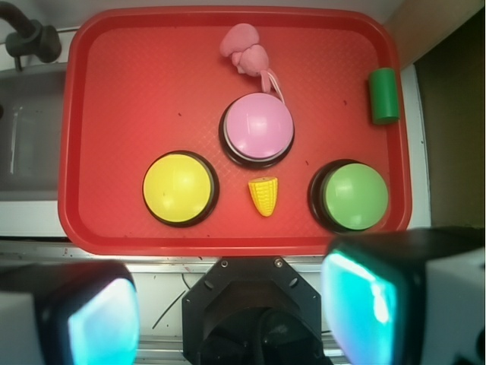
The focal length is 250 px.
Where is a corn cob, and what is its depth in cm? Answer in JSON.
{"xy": [263, 195], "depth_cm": 26.8}
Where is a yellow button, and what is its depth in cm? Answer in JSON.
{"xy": [178, 188], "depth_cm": 25.7}
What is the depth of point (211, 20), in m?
0.301
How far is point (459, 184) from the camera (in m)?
0.261
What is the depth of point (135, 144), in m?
0.297
